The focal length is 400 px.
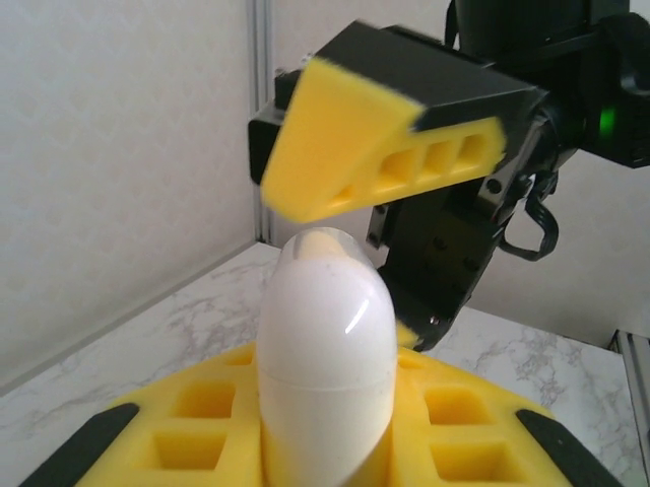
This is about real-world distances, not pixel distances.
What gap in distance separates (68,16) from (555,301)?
2.767ft

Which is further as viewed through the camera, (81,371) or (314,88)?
(81,371)

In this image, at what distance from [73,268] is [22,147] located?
181mm

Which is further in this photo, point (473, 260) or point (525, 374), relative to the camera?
point (525, 374)

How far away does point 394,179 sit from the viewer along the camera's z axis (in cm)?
9.9

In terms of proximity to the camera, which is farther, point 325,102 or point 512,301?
point 512,301

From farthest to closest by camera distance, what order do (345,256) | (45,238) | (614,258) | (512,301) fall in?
(512,301), (614,258), (45,238), (345,256)

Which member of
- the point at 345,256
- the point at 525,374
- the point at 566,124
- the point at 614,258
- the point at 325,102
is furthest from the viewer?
the point at 614,258

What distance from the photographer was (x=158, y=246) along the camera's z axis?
2.296 feet

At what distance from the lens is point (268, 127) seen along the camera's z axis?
0.19 meters

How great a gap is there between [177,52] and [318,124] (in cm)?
64.1

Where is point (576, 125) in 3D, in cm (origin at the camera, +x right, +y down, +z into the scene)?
(12.4, -5.7, 19.2)

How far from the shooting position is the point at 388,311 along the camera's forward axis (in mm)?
60

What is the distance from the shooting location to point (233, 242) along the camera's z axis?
891 millimetres

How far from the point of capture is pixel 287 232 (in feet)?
3.08

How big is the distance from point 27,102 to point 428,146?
0.54 meters

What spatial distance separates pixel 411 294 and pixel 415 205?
0.04 meters

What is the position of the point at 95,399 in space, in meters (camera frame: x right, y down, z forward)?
(-0.286, 0.197, 0.493)

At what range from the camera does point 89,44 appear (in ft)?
1.65

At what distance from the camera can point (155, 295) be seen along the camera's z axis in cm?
71.7

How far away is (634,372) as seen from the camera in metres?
0.57

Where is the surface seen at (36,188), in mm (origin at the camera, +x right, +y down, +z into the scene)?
(-362, -69, 494)

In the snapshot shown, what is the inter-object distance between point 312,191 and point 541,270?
713 mm
